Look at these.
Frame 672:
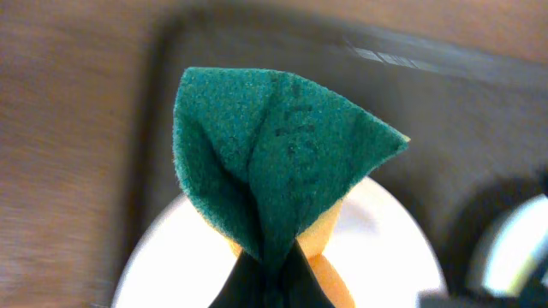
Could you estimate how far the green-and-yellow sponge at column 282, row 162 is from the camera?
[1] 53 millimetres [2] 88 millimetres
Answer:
[2] 88 millimetres
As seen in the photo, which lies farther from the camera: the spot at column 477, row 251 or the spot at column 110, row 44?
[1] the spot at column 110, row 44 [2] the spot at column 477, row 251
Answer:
[2] the spot at column 477, row 251
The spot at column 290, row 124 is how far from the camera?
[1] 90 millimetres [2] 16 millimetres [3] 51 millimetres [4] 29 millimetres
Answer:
[1] 90 millimetres
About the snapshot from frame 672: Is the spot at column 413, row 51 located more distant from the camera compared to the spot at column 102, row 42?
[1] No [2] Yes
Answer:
[2] Yes
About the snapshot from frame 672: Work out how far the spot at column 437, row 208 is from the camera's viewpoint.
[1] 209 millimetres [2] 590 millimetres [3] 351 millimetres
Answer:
[1] 209 millimetres
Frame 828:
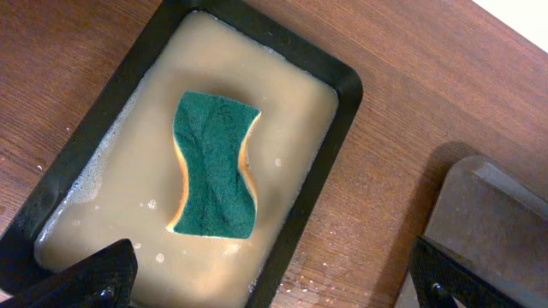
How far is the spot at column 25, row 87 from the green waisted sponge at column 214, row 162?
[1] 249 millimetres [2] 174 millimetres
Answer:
[2] 174 millimetres
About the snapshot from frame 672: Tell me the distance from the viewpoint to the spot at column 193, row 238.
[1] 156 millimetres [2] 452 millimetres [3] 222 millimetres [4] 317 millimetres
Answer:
[1] 156 millimetres
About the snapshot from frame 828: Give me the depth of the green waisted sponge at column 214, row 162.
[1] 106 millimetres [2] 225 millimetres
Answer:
[2] 225 millimetres
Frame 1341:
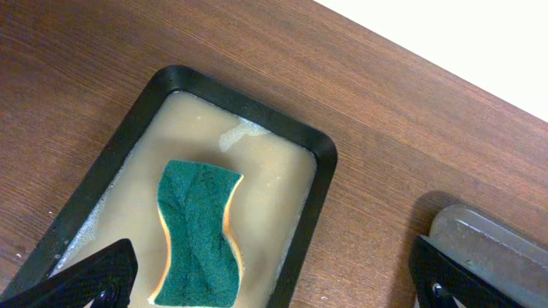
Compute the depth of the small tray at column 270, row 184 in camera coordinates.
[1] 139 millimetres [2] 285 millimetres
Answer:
[2] 285 millimetres
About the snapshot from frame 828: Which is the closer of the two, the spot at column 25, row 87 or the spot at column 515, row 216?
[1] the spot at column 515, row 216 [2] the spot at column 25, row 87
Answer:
[2] the spot at column 25, row 87
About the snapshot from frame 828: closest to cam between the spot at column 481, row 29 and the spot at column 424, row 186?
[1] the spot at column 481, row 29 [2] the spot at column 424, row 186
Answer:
[2] the spot at column 424, row 186
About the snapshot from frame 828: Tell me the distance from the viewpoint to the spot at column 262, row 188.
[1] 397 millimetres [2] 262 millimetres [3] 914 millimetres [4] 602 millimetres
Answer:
[2] 262 millimetres
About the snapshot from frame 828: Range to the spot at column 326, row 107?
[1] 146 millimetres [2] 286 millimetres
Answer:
[2] 286 millimetres
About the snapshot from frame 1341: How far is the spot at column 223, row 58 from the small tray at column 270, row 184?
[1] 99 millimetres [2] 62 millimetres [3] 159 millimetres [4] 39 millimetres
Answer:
[3] 159 millimetres
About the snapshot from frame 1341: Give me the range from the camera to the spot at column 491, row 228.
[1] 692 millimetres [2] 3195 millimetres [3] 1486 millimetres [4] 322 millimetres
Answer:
[4] 322 millimetres
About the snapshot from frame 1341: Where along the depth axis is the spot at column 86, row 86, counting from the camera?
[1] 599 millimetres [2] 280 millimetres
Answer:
[2] 280 millimetres
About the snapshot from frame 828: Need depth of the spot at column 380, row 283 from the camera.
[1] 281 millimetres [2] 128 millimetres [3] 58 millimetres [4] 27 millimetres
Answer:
[1] 281 millimetres
